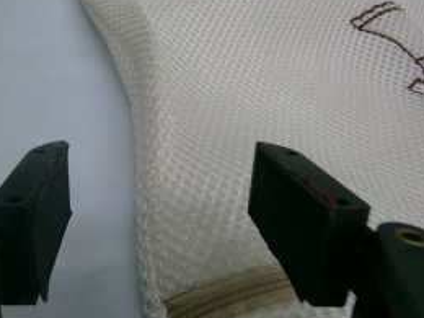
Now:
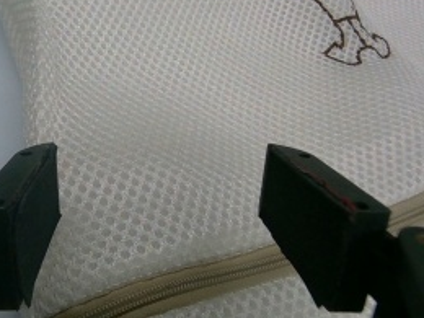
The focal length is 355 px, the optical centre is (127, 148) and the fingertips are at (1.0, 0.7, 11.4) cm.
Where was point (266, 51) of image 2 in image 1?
[349, 84]
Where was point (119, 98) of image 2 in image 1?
[219, 113]
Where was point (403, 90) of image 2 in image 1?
out of view
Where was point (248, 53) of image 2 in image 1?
[332, 84]
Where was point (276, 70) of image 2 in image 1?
[362, 101]
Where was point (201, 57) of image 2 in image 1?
[289, 86]
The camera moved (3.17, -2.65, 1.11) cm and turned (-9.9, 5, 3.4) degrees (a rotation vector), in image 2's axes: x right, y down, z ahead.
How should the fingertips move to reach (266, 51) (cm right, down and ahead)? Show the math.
In image 1: (349, 84)
Lens distortion: small
With the camera's turn undone = (349, 84) rotated by (9.9, -5, -3.4) degrees = (312, 10)
Disparity in x = 312 − 266 = 46 px
Pixels from centre = 312 − 127 = 185 px
Depth = (focal length × move right − pixels from centre × move ahead) ÷ disparity = (355 × 3.17 − 185 × 1.11) ÷ 46 = (1125.35 − 205.35) ÷ 46 = 920 ÷ 46 = 20.0 cm
Right of the camera = (x − centre x) × depth ÷ focal length = (266 − 127) × 20.0 ÷ 355 = 7.8 cm
Down from the camera = (y − centre y) × depth ÷ focal length = (51 − 148) × 20.0 ÷ 355 = -5.5 cm
From the fingertips = (right, down, depth) − fingertips = (7.8, -5.5, 20.0) − (1.0, 0.7, 11.4) = (6.8, -6.2, 8.6) cm
If I closed now, would that point be between the fingertips? no
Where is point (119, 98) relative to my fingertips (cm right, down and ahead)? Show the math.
In image 1: (219, 113)
Lens distortion: small
With the camera's turn undone = (219, 113) rotated by (9.9, -5, -3.4) degrees = (185, 46)
Disparity in x = 185 − 119 = 66 px
Pixels from centre = 185 − 127 = 58 px
Depth = (focal length × move right − pixels from centre × move ahead) ÷ disparity = (355 × 3.17 − 58 × 1.11) ÷ 66 = (1125.35 − 64.38) ÷ 66 = 1060.97 ÷ 66 = 16.1 cm
Right of the camera = (x − centre x) × depth ÷ focal length = (119 − 127) × 16.1 ÷ 355 = -0.4 cm
Down from the camera = (y − centre y) × depth ÷ focal length = (98 − 148) × 16.1 ÷ 355 = -2.3 cm
From the fingertips = (right, down, depth) − fingertips = (-0.4, -2.3, 16.1) − (1.0, 0.7, 11.4) = (-1.4, -3.0, 4.7) cm
If I closed now, would that point be between the fingertips? no
